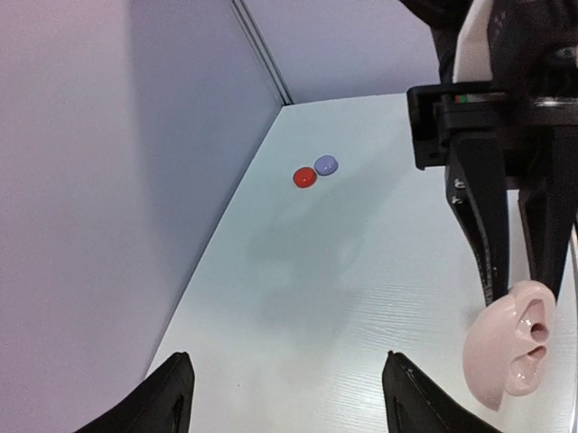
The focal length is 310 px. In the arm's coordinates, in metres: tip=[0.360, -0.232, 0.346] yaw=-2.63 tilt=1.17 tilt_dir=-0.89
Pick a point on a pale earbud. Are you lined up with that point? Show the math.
Pale earbud: pixel (507, 342)
Spot straight below the gripper: (381, 411)
Error right in the picture ≈ 0.078 m
Error up in the picture ≈ 0.000 m
Picture right, in the arm's axes = (cos(yaw), sin(yaw)) = (cos(-2.63), sin(-2.63)) = (-0.872, -0.490)
Picture up, in the arm's axes = (-sin(yaw), cos(yaw)) = (0.490, -0.872)
Move = error right × picture right + error up × picture up = 0.078 × (-0.872, -0.490) + 0.000 × (0.490, -0.872) = (-0.068, -0.038) m
New position = tip + move = (0.360, -0.232) + (-0.068, -0.038) = (0.292, -0.270) m
Distance to move = √((-0.068)² + (-0.038)²) = 0.078 m
Lined up (within 0.02 m)? 0.078 ≥ 0.02, so no
